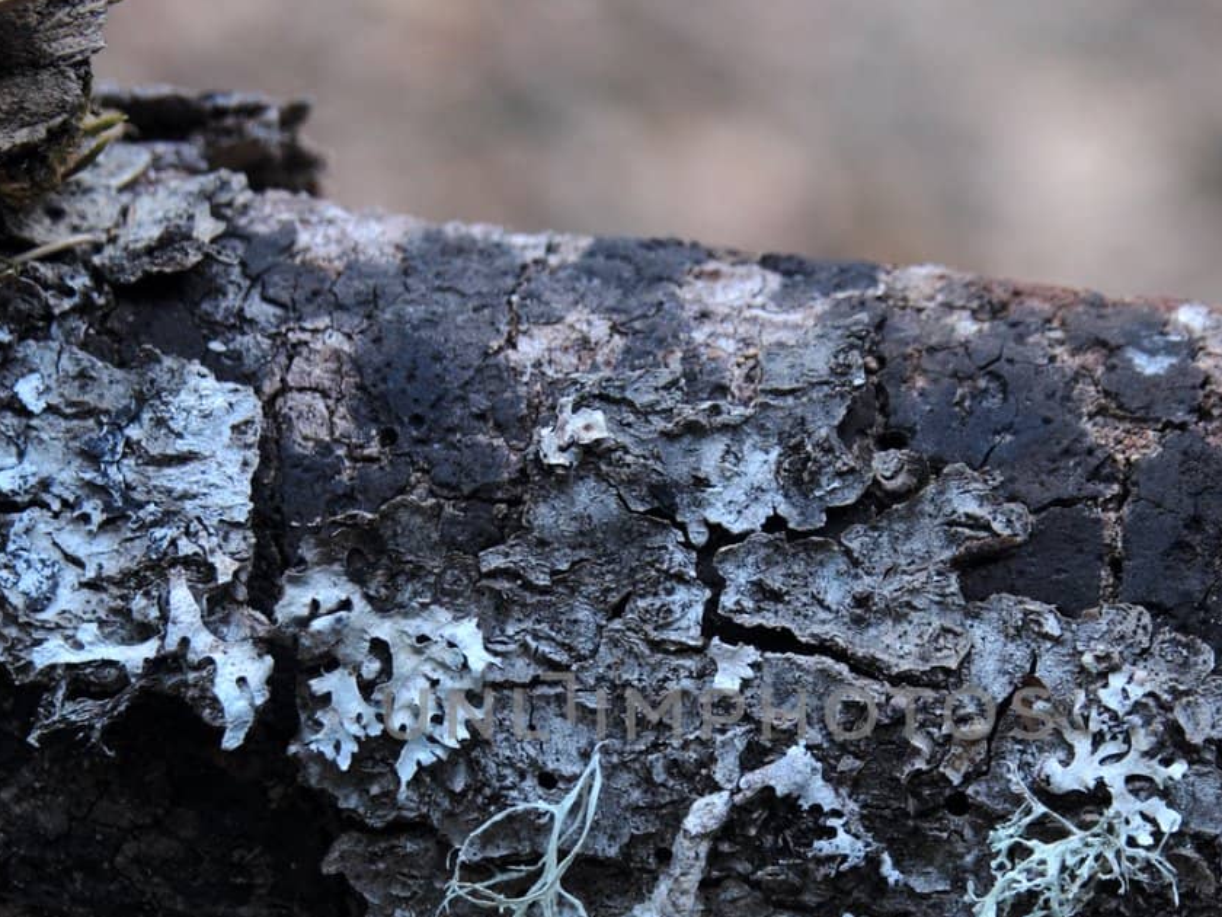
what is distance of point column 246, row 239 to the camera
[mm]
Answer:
It's roughly 167 mm from the lens.
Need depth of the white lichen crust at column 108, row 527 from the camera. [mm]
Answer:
Somewhere near 158 mm.
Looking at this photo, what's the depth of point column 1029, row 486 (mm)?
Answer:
Somewhere near 156 mm.
